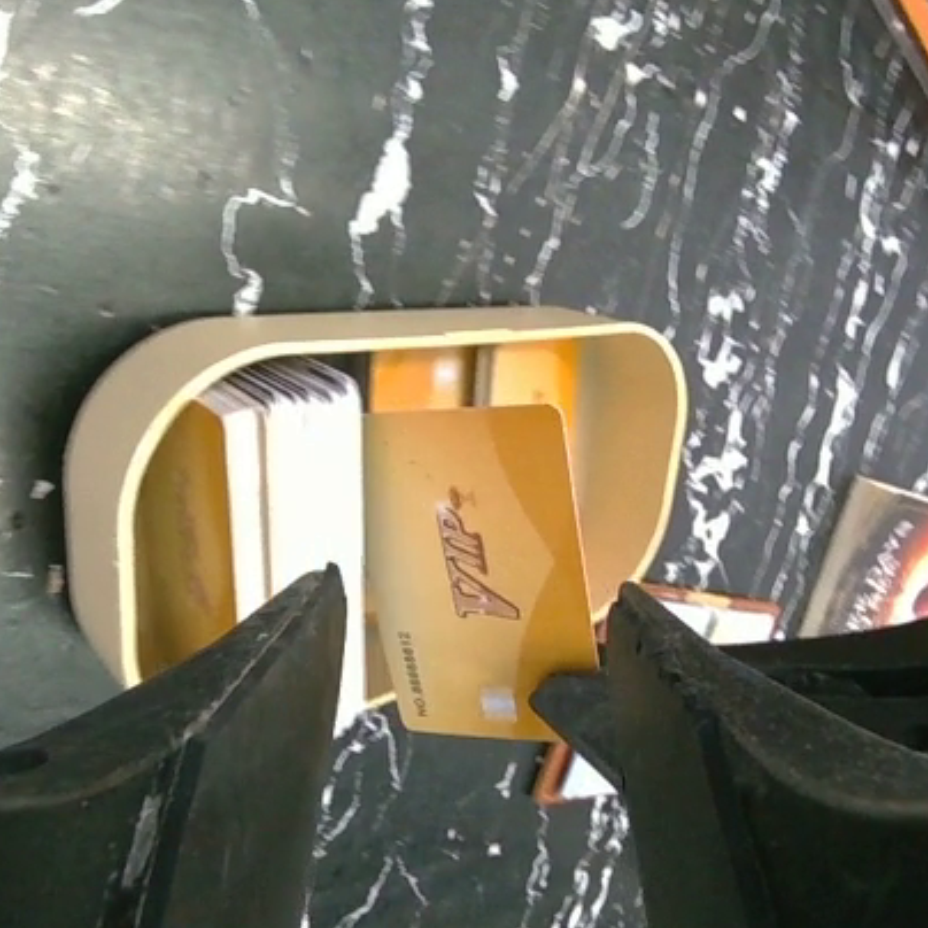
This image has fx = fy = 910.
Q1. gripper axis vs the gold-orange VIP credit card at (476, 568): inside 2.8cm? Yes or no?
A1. No.

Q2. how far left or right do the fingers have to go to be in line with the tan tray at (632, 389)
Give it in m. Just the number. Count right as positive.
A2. 0.051

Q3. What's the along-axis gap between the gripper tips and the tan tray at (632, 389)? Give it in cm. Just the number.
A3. 13.5

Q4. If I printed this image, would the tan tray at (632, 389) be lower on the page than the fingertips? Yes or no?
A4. No.

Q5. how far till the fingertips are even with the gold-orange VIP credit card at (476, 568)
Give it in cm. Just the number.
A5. 3.2

